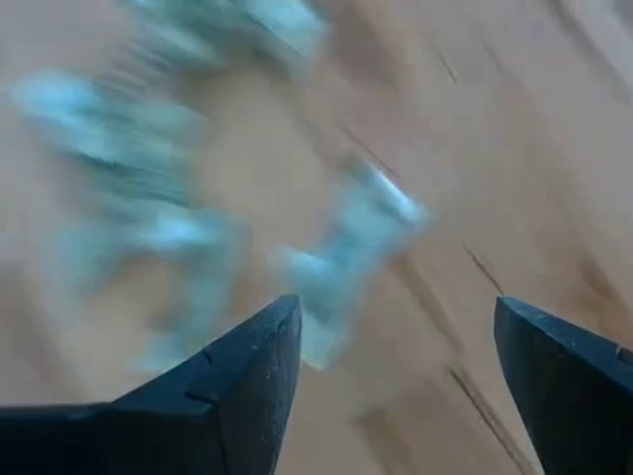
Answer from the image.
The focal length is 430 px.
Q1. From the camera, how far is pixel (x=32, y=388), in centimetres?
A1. 17.9

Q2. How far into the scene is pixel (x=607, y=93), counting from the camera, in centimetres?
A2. 11.3

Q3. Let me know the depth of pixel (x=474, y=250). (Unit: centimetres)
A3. 12.5

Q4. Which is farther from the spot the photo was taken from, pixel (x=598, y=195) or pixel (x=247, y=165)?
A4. pixel (x=247, y=165)

